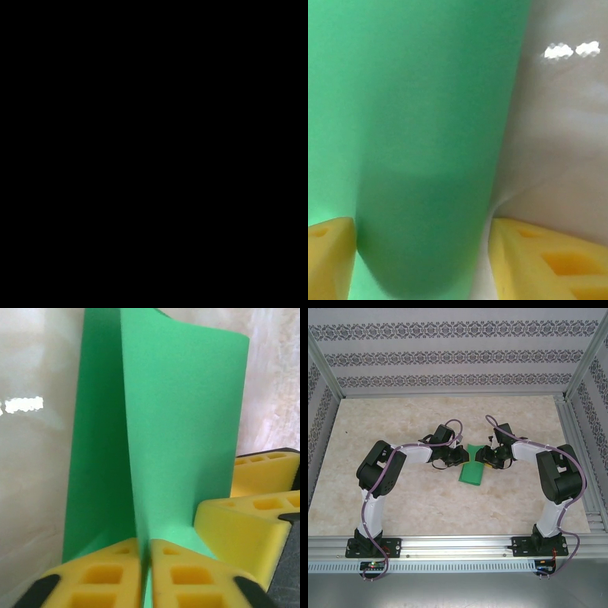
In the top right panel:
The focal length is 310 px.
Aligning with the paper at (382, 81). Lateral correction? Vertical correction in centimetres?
left by 1.0 cm and up by 4.7 cm
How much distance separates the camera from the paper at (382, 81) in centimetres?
7.5 cm
